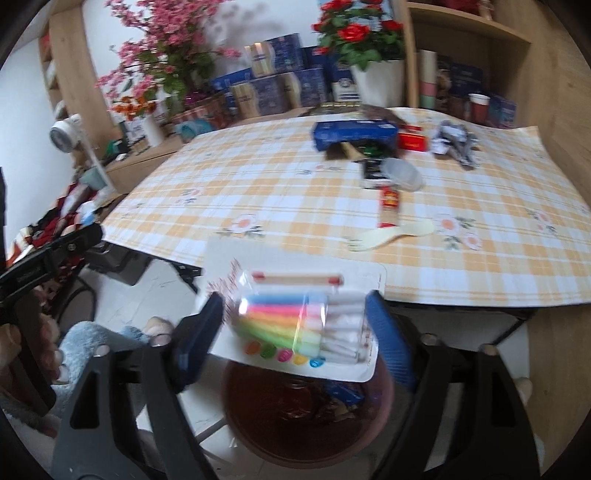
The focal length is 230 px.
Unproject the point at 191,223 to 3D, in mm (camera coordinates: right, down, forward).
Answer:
(-168, -21, 339)

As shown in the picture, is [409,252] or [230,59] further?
[230,59]

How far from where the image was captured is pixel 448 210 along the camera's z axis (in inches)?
9.83

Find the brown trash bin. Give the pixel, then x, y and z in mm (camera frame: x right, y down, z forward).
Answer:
(307, 417), at (24, 389, 374)

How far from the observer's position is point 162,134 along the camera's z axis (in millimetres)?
1082

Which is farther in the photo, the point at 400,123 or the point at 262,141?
the point at 262,141

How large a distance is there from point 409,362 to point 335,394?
1.488 feet

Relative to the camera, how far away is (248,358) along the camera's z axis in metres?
0.12

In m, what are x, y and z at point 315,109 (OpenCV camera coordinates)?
(0.073, -0.477, 0.762)

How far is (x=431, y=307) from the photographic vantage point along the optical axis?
0.18 meters

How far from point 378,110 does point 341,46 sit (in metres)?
0.29

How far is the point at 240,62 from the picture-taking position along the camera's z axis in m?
0.86

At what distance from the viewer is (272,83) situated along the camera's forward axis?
0.74 meters

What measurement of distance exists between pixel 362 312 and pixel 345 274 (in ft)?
0.08

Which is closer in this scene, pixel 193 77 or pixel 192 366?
pixel 192 366

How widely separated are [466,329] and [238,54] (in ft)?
4.44

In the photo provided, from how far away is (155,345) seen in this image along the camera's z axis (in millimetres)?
66

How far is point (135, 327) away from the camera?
77.6 centimetres

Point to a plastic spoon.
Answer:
(395, 235)
